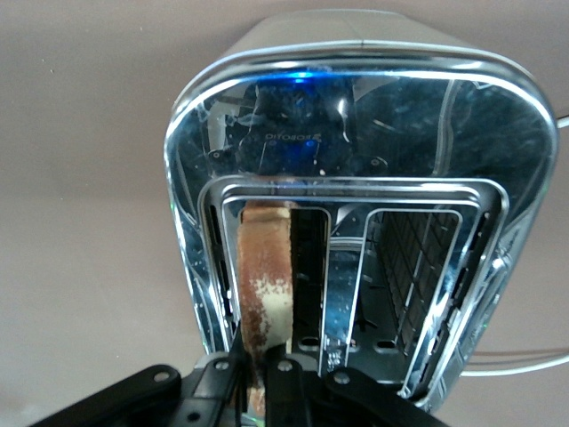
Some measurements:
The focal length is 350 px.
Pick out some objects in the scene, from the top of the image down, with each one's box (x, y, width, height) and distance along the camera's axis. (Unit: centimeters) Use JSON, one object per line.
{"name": "shiny metal toaster", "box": [164, 10, 393, 400], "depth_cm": 12.1}
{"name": "white cable", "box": [461, 354, 108, 23], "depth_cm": 47.5}

